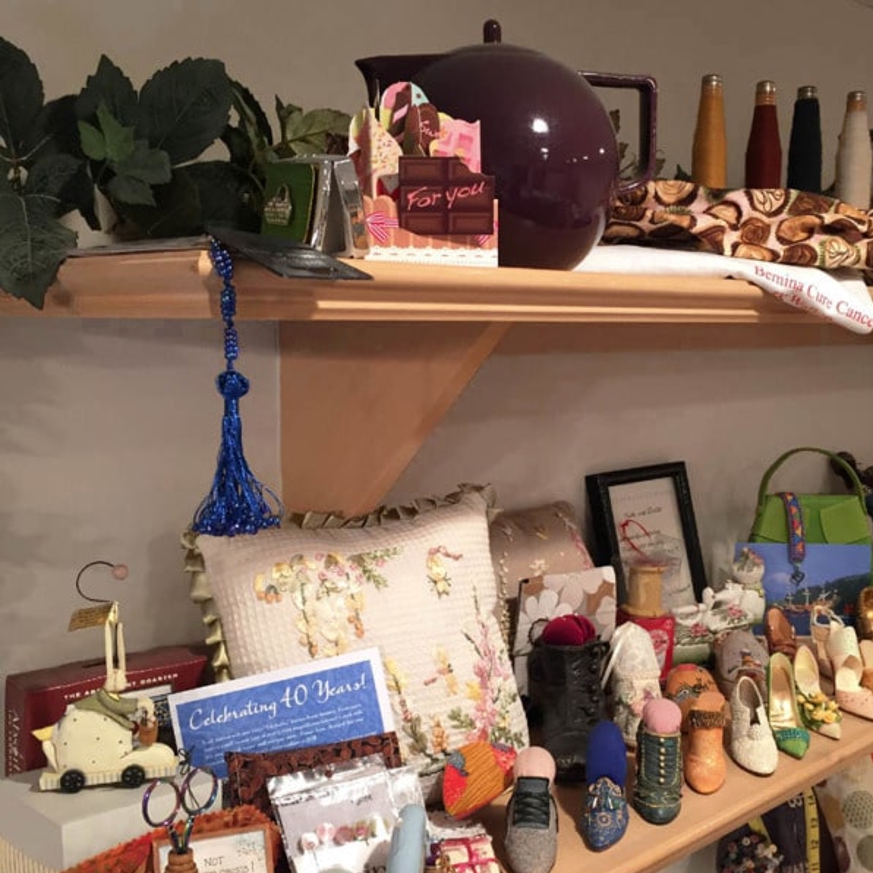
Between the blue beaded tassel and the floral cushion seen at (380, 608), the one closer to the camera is the blue beaded tassel.
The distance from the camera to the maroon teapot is 130 cm.
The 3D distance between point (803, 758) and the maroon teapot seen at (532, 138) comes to 74 cm.
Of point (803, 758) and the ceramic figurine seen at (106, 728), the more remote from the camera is point (803, 758).
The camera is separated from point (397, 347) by 144 cm.
